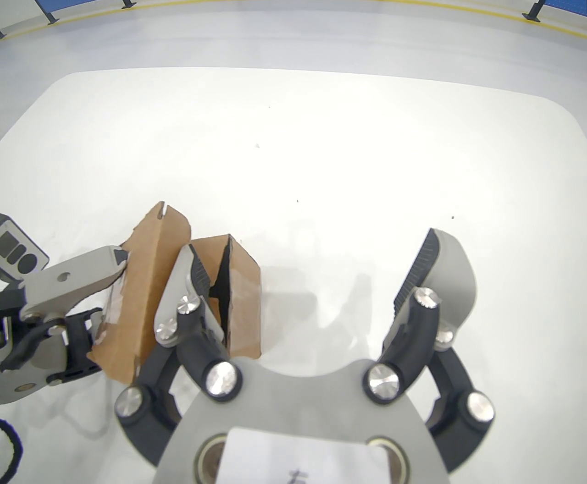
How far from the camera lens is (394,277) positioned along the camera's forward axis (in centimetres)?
21.6

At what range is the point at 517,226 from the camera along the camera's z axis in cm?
23.6

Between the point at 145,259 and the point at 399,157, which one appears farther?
the point at 399,157

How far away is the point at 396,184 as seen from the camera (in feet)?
0.868

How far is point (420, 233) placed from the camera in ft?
0.772

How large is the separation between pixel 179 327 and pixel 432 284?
0.093 m

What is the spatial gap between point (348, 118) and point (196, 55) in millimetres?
2121

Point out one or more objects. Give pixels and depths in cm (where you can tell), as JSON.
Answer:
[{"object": "carton", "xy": [241, 299]}, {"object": "white label", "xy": [296, 458], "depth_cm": 4.3}]

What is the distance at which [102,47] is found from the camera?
76.26 inches

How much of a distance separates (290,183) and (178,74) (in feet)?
1.111

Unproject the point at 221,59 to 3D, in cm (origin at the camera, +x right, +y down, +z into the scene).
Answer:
(-63.3, -135.5, 168.2)

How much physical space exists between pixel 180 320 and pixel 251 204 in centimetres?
19.2

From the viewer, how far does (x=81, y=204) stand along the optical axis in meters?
0.267

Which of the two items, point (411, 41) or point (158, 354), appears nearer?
point (158, 354)

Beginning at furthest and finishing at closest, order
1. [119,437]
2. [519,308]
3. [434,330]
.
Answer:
[519,308] → [119,437] → [434,330]

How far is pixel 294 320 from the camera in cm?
20.1

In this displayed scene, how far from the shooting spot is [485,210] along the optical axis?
0.246m

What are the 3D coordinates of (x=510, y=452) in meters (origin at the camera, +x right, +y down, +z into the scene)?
(0.162, 0.174, 0.150)
